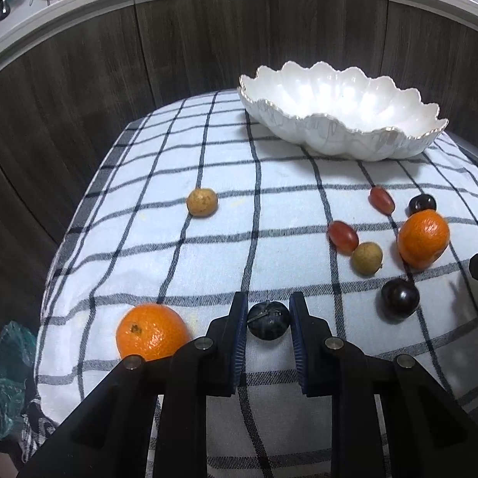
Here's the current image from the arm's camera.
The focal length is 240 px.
Question: Hit the orange @ <151, 331> from its right side, as seen in the image: would it move toward the picture's middle?
Answer: No.

Question: Which side of the frame, right or left, holds the white scalloped bowl @ <387, 130>?
Answer: Right.

Question: If the orange @ <151, 331> had to be moved to sit on the centre marker, should it go left or right?
Answer: Right.

Question: Suppose a haze effect is added that grows stronger toward the bottom of the picture; which of the tan longan or the orange @ <151, 331> looks hazier?
Answer: The orange.

Question: If objects in the photo were listed from top to bottom, which of the tan longan or the orange @ <151, 331> would come later?
Answer: The orange.

Question: Suppose the white scalloped bowl @ <387, 130> gets flicked horizontally so it crosses the whole picture before leaving. Does it go right or left?
Answer: Left.

